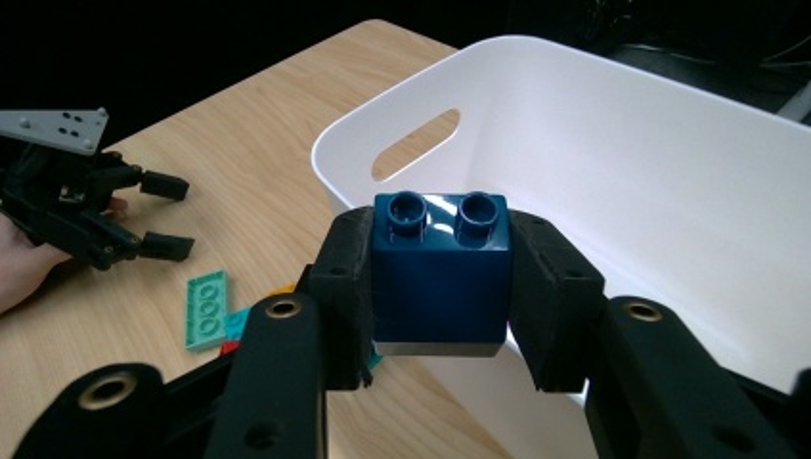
1. Please work out how wide the teal block @ 207,289 is.
0.031 m
2. What's the camera depth reading for the teal block @ 207,289?
0.341 m
